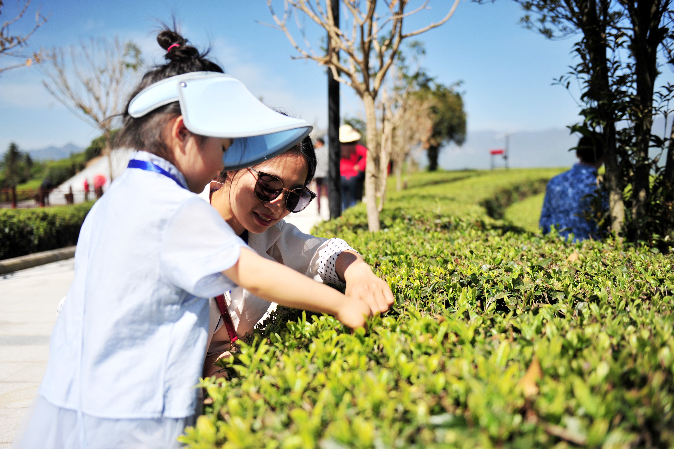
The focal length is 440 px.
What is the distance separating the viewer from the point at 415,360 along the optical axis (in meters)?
1.22

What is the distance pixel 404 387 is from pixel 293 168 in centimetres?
135

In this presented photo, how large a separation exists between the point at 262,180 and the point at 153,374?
1012 mm

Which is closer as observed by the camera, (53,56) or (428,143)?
(53,56)

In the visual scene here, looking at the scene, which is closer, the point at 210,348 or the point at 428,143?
the point at 210,348

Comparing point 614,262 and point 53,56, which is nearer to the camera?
point 614,262

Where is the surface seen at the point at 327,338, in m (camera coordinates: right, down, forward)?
(-0.03, 0.37, 1.45)

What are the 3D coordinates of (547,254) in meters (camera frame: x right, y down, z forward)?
(1.27, 0.18, 2.68)

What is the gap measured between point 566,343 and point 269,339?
98 cm

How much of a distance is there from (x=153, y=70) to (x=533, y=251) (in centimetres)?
235

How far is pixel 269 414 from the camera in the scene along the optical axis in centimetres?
108

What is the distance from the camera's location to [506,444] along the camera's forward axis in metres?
0.81

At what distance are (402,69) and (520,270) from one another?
35.4ft

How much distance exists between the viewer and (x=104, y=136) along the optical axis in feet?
39.0

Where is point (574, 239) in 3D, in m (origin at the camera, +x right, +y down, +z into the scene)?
(2.44, 0.16, 4.54)

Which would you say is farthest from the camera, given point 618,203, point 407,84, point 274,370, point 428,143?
point 428,143

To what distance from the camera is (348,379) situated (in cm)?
111

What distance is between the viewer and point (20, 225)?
8.04 m

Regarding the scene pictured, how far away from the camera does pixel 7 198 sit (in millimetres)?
20062

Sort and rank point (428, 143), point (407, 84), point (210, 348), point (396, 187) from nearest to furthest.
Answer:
point (210, 348) → point (407, 84) → point (396, 187) → point (428, 143)

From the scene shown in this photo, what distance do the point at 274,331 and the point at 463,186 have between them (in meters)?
13.8

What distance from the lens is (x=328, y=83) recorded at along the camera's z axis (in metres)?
6.36

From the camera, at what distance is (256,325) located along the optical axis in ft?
6.54
